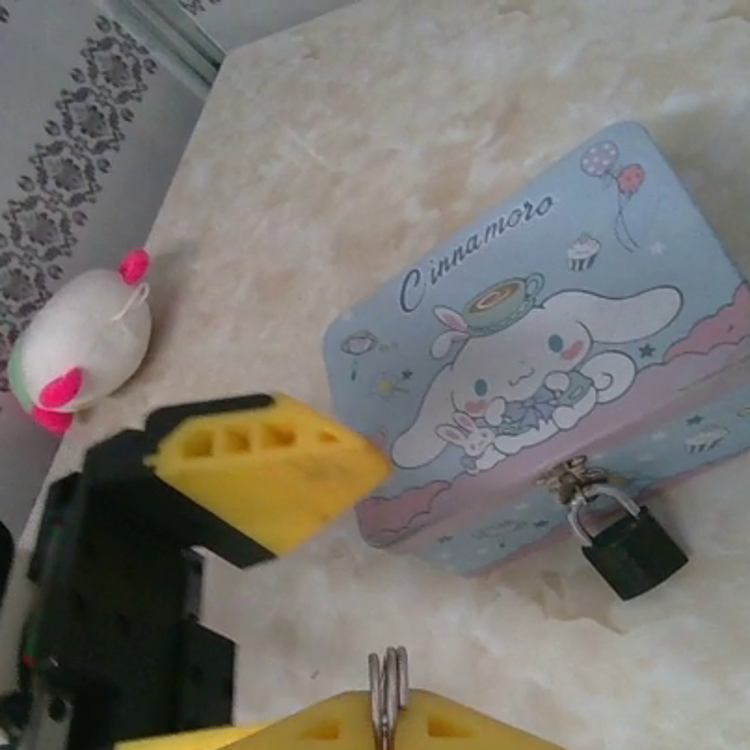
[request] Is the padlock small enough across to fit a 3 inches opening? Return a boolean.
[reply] true
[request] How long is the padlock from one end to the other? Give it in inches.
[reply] 2.0
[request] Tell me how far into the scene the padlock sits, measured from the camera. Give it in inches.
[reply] 11.4
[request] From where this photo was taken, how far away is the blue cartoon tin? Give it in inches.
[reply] 11.0
